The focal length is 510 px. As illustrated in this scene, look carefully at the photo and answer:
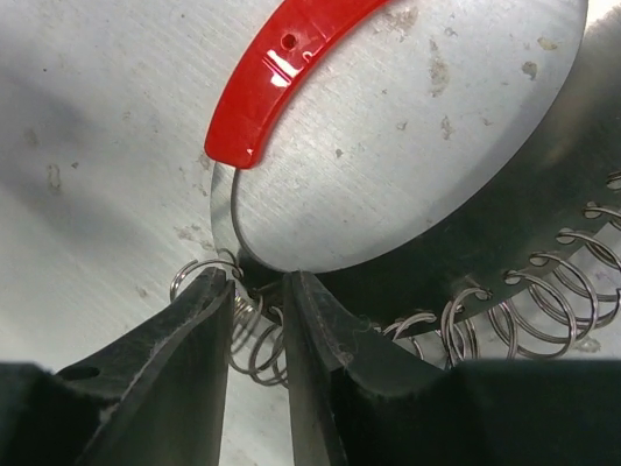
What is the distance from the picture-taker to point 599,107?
4.69 inches

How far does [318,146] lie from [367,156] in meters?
0.014

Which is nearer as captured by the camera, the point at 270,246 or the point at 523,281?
the point at 523,281

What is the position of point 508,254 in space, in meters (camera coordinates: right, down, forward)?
(0.050, 0.005, 0.134)

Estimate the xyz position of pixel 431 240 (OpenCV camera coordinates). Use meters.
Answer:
(0.032, 0.002, 0.140)

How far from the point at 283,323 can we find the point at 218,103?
6.7 cm

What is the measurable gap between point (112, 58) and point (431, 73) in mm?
96

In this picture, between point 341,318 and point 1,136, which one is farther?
point 1,136

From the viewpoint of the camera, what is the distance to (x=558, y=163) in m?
0.124

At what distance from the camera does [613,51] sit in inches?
4.53

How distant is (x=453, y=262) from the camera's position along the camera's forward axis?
140mm

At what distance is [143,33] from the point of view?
0.479 ft

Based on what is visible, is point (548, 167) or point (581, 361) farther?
point (548, 167)

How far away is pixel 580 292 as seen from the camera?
134 millimetres

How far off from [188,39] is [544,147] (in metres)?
0.100

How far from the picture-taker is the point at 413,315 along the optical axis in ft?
0.482

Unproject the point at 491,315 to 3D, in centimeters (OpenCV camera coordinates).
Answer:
(4.8, 2.2, 14.2)

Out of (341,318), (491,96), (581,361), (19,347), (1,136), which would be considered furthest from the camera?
(19,347)

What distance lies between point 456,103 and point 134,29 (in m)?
0.096

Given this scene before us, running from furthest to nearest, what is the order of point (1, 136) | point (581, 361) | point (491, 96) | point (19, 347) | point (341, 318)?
point (19, 347)
point (1, 136)
point (491, 96)
point (341, 318)
point (581, 361)

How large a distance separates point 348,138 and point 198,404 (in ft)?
0.255

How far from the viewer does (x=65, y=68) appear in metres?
0.158

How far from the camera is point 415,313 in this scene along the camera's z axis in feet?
0.482
